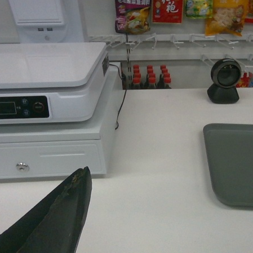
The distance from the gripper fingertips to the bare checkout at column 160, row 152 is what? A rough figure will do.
40 centimeters
